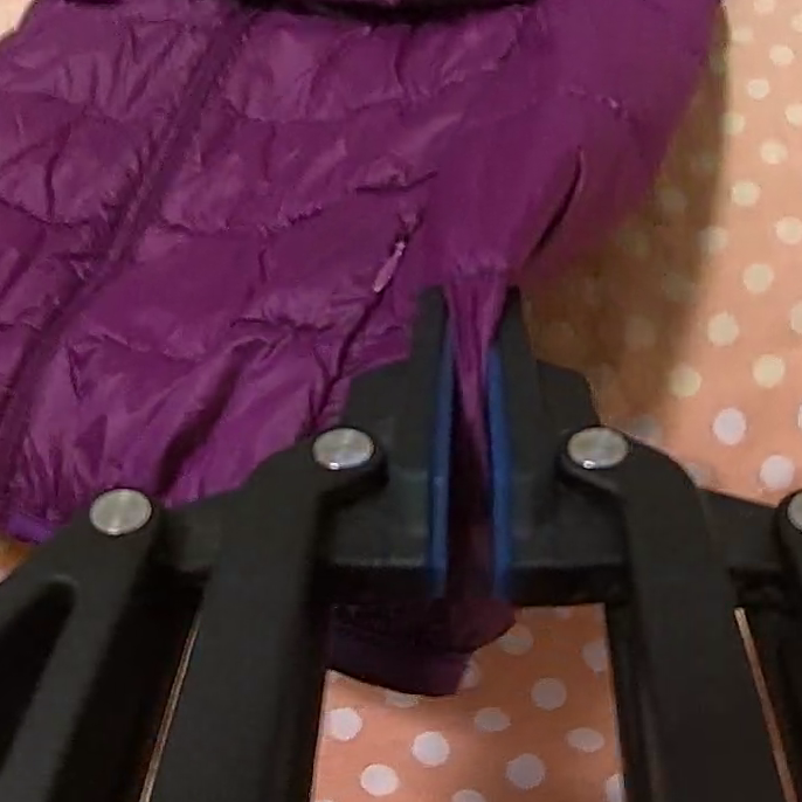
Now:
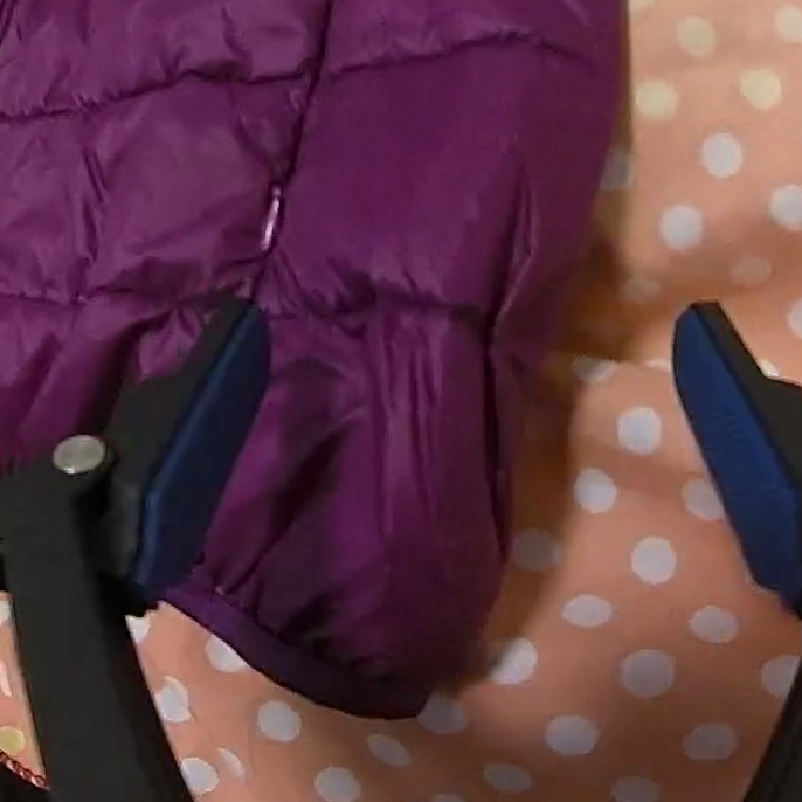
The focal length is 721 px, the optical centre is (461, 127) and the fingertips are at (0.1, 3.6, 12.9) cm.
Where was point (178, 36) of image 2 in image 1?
[359, 190]
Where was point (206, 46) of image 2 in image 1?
[381, 198]
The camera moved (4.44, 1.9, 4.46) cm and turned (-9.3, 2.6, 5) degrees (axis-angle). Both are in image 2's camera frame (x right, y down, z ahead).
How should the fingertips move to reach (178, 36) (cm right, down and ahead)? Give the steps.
Same point in image 1: (359, 190)
Lens distortion: too large to triangulate
Depth by eye ≈ 18.5 cm
Right of the camera ≈ -7.7 cm
Down from the camera ≈ -2.5 cm
From the fingertips = (right, down, depth) - fingertips = (-7.7, -2.5, 18.5) - (0.1, 3.6, 12.9) = (-7.8, -6.1, 5.6) cm
Between the fingers? no
